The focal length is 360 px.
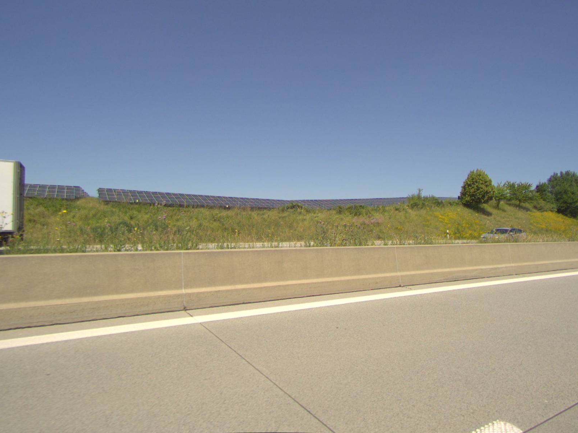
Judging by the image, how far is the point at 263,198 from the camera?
2520 inches

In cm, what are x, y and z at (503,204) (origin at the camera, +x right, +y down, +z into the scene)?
(4214, -221, 7230)

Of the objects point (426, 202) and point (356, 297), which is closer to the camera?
point (356, 297)

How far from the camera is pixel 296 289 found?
687cm

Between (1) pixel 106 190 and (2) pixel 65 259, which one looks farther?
(1) pixel 106 190

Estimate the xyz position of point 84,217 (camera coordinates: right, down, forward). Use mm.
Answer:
(-15691, 102, 26602)

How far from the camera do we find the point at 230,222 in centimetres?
3261

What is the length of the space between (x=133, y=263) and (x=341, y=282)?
413cm

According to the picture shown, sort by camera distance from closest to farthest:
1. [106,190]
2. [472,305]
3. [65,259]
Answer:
[65,259], [472,305], [106,190]

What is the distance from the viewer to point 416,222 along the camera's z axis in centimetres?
4795

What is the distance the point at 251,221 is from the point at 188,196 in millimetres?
25133

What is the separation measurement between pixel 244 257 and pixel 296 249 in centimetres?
114

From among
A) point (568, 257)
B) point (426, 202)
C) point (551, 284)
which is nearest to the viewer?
point (551, 284)

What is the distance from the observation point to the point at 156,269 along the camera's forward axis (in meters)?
5.50

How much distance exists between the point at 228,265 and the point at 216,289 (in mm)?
456

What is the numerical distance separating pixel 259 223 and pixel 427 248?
2575 centimetres

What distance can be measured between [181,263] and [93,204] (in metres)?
27.1

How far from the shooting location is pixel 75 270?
16.1 ft

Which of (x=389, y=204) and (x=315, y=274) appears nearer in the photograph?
(x=315, y=274)

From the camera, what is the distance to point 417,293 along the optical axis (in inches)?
288

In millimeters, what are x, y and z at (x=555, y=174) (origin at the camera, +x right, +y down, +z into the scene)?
(58345, -8815, 80879)

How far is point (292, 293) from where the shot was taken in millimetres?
6735

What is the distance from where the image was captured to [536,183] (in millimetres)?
80124
